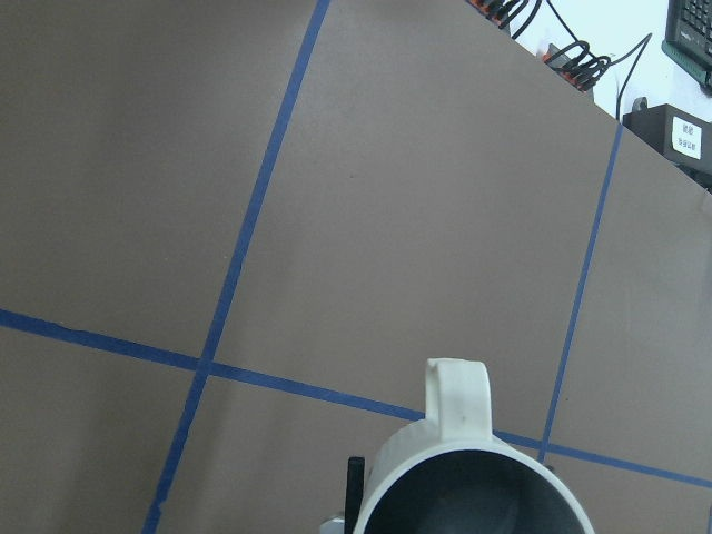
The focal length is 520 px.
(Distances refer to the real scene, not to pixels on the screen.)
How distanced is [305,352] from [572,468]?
1.234 ft

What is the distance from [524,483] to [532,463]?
0.041 metres

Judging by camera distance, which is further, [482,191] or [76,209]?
[482,191]

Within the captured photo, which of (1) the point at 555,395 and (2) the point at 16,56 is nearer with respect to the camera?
(2) the point at 16,56

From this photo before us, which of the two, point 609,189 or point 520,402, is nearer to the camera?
point 520,402

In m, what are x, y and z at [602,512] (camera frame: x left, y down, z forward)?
(-0.300, 0.296, 0.630)

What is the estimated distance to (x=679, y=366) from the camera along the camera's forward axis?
70.9cm

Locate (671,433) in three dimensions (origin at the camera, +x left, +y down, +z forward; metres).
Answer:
(-0.429, 0.223, 0.702)

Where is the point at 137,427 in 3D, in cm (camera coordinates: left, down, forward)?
(15.5, 11.2, 36.6)

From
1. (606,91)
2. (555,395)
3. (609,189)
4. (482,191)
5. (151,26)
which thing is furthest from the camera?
(606,91)

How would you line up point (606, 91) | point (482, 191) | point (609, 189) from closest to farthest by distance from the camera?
1. point (482, 191)
2. point (609, 189)
3. point (606, 91)

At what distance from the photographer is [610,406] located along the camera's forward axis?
0.633m

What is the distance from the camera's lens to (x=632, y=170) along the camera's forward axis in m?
0.648

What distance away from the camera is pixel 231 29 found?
1.296 ft

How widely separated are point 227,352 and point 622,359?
0.499 metres

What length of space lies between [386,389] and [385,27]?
32.6 cm

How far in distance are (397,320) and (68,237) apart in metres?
0.273

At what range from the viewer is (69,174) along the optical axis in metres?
0.342

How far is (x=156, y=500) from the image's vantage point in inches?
14.66

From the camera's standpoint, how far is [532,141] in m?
0.558

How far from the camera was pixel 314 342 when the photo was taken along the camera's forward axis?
43.4 centimetres

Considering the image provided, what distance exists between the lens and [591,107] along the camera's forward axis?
60.7 centimetres

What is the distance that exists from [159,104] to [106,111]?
0.036 meters
